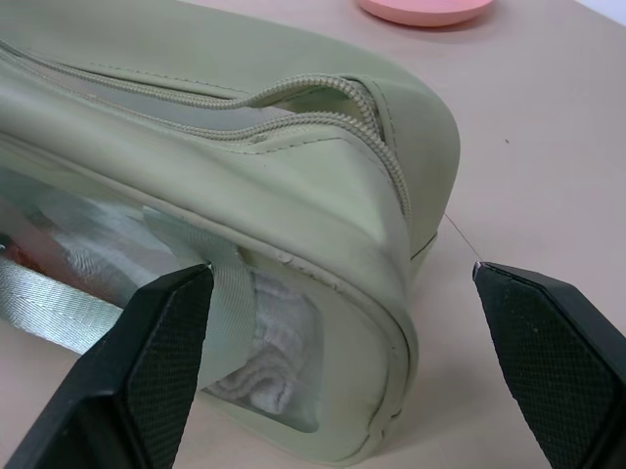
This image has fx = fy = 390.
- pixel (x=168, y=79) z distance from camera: 127mm
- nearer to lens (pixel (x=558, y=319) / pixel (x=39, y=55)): pixel (x=558, y=319)
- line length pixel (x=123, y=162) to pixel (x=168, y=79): 55mm
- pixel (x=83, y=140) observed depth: 87mm
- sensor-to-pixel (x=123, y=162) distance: 85mm
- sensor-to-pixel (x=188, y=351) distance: 79mm
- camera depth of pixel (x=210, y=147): 97mm
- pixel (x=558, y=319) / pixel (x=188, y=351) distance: 71mm
